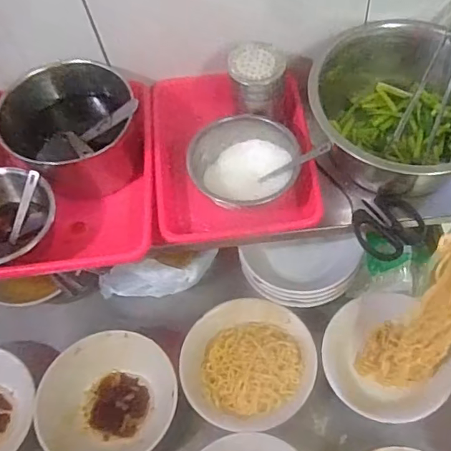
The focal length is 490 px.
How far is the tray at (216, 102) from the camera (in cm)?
55.2
